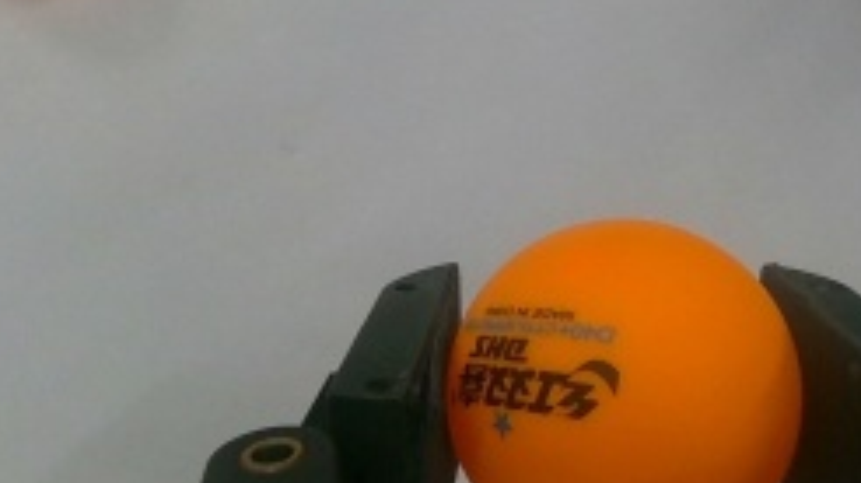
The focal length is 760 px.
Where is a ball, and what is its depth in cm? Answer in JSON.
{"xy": [624, 390], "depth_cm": 8.0}
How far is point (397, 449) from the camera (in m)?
0.076
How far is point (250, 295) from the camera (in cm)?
17.4
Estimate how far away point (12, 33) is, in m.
0.196
